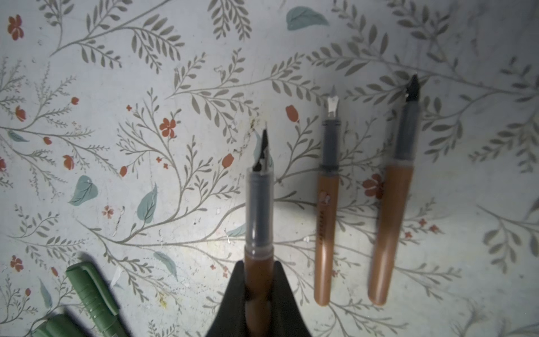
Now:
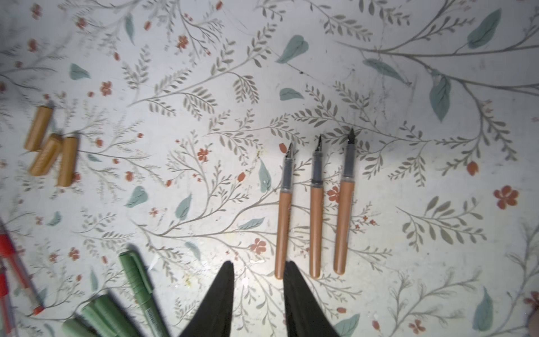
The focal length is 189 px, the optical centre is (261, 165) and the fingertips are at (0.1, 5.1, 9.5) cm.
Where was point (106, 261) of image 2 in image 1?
[57, 273]
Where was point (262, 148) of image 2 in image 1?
[258, 114]
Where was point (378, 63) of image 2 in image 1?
out of view
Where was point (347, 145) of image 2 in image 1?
[406, 105]
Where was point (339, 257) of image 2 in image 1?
[379, 281]
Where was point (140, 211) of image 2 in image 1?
[90, 210]
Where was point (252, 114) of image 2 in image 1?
[241, 58]
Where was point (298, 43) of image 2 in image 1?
out of view
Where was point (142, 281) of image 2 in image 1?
[102, 301]
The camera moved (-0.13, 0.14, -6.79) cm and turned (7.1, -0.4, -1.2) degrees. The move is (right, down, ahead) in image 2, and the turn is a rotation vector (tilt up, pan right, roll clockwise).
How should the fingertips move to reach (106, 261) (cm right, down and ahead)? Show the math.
In image 1: (57, 273)
Lens distortion: small
With the camera's turn undone = (57, 273) rotated by (-7.1, 0.4, 1.2) degrees = (41, 301)
Parallax in x = 41 − 106 = -65 px
Pixels from centre = 41 − 261 = -220 px
Depth = (focal length × move right − pixels from centre × move ahead) ÷ parallax = (189 × (-0.13) − (-220) × (-6.79)) ÷ (-65) = (-24.57 − 1493.8) ÷ (-65) = -1518.37 ÷ (-65) = 23.4 cm
Right of the camera ≈ -19.2 cm
Down from the camera ≈ 11.1 cm
From the fingertips = (right, down, depth) − fingertips = (-19.2, 11.1, 23.4) − (0.1, 5.1, 9.5) = (-19.3, 6.0, 13.9) cm
Would the fingertips close on that exact spot? no
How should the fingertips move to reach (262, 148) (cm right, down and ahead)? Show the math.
In image 1: (258, 114)
Lens distortion: small, but non-square pixels can throw off triangulation
Depth ≈ 19.0 cm
Right of the camera = (x − centre x) × depth ÷ focal length = (262 − 261) × 19.0 ÷ 189 = 0.1 cm
Down from the camera = (y − centre y) × depth ÷ focal length = (148 − 165) × 19.0 ÷ 189 = -1.7 cm
From the fingertips = (right, down, depth) − fingertips = (0.1, -1.7, 19.0) − (0.1, 5.1, 9.5) = (0.0, -6.8, 9.5) cm
Would the fingertips close on that exact spot? no
